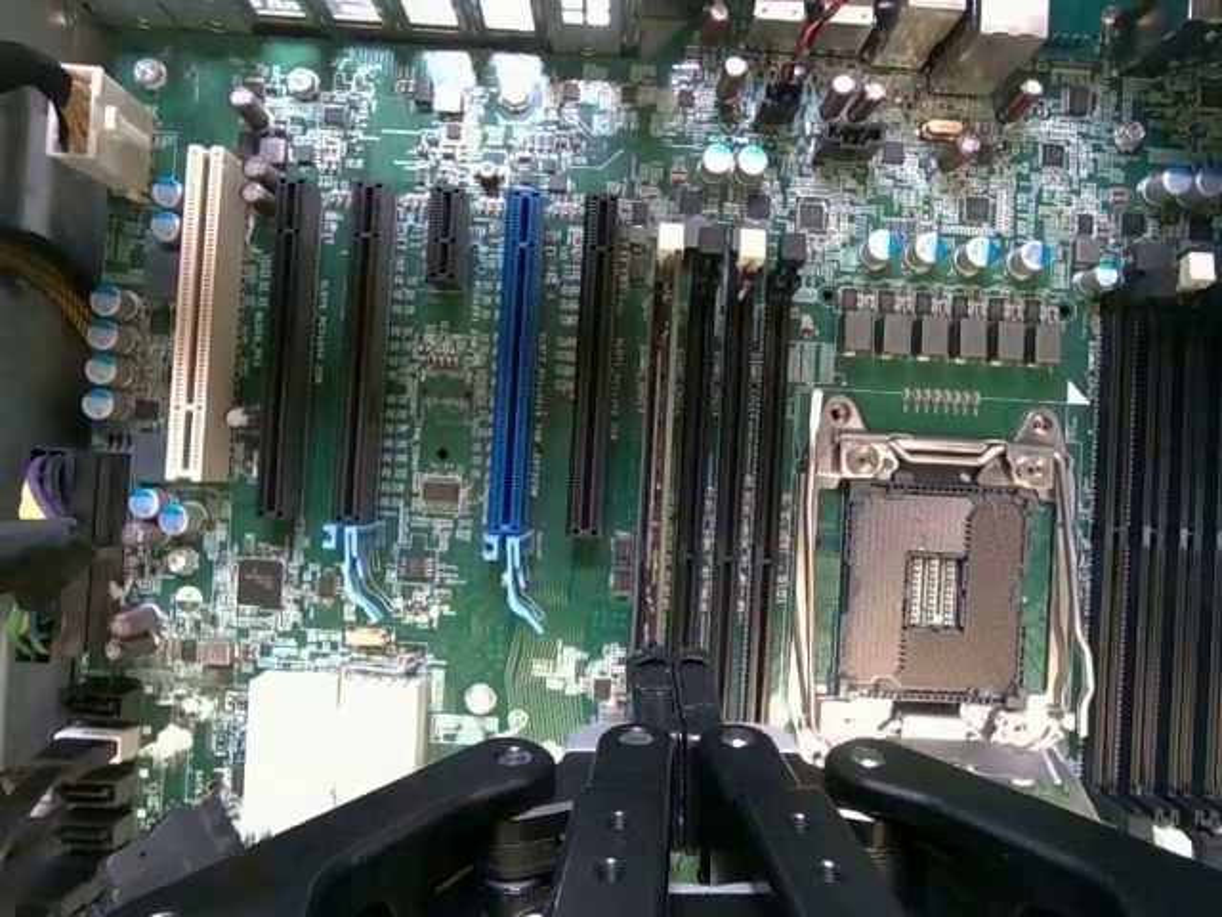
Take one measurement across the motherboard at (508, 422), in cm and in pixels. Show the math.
Physical size ≈ 27.4 cm
Edges: (96, 437), (1094, 402)
Size in pixels = √((1094 - 96)² + (437 - 402)²) = 999 px
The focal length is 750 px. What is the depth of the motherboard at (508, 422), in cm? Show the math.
Distance from the camera = focal length × physical size / size in pixels = 750 × 27.4 / 999 = 20.6 cm
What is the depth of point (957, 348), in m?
0.201
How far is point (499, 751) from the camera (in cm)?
10.4
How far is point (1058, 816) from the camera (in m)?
0.087
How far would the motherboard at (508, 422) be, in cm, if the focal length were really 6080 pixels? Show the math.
Distance from the camera = focal length × physical size / size in pixels = 6080 × 27.4 / 999 = 166.8 cm
